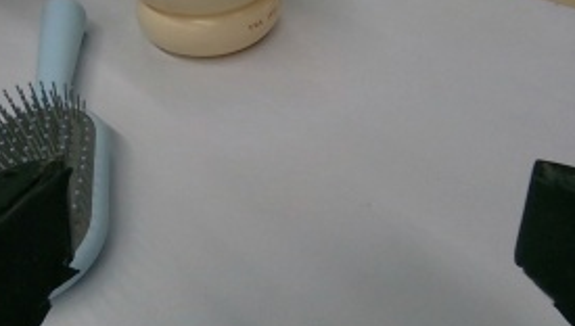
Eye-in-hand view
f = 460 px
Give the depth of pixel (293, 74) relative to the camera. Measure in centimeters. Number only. 29.1
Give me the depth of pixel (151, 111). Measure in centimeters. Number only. 26.9
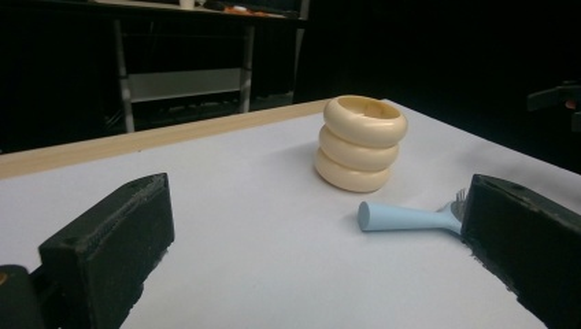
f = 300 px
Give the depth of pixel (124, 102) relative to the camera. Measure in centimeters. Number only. 149.6
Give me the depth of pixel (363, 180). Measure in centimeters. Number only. 35.9
